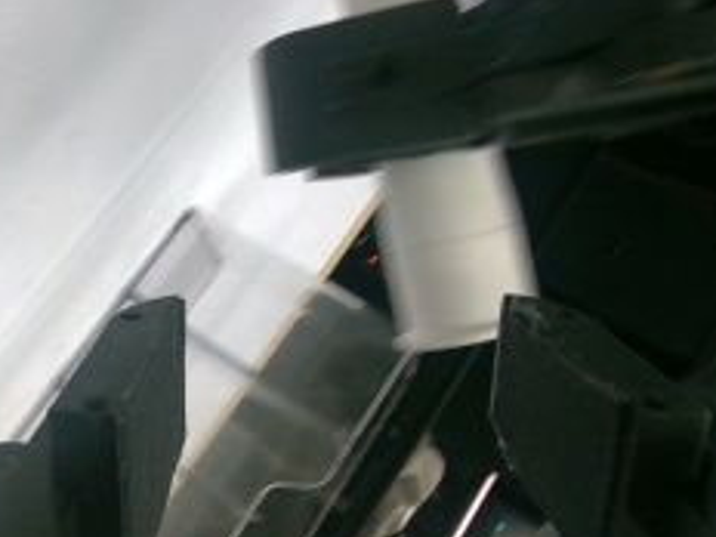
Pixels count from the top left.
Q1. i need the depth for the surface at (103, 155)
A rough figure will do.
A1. 19 cm

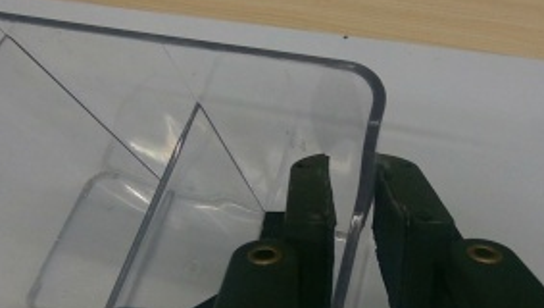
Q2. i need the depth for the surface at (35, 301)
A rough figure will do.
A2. 17 cm

